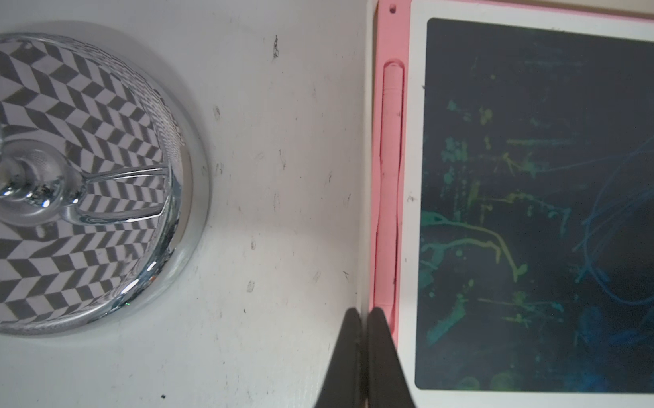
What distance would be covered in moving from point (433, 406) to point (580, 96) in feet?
0.533

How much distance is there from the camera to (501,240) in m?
0.128

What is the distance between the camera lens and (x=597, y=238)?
126 millimetres

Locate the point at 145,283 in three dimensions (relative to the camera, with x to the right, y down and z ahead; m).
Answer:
(-0.102, 0.042, 0.155)

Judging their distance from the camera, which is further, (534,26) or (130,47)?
(130,47)

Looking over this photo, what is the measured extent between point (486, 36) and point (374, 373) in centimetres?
15.1

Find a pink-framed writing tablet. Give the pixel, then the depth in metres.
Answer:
(557, 215), 0.127 metres

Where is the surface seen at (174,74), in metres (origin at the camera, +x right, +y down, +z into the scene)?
(-0.096, -0.077, 0.172)

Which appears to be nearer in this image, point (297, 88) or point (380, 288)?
point (380, 288)

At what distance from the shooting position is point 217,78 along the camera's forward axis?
17.2 cm

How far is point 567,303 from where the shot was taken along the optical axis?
0.127m

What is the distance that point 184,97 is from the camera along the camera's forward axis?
0.560 ft

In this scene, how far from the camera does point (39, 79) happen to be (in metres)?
0.162

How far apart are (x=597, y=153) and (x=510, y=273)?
0.233ft

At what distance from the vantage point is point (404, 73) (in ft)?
0.447

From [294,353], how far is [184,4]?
21.7 cm

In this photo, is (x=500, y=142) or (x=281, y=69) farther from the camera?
(x=281, y=69)

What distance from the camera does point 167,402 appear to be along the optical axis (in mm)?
160
